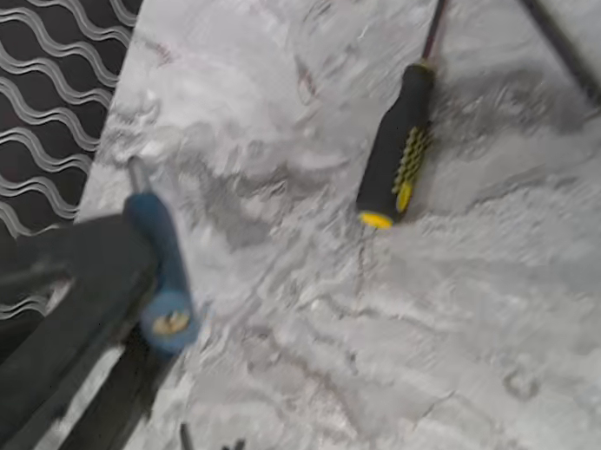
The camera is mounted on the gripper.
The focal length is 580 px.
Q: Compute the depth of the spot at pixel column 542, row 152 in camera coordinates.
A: Maybe 310 millimetres.
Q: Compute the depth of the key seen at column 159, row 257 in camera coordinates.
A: Maybe 115 millimetres.
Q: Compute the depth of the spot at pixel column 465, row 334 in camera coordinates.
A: Maybe 311 millimetres.
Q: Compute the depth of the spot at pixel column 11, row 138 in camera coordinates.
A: Maybe 605 millimetres.
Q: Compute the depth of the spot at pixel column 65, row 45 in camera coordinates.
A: Maybe 646 millimetres.
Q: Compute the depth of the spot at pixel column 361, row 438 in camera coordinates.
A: Maybe 332 millimetres.
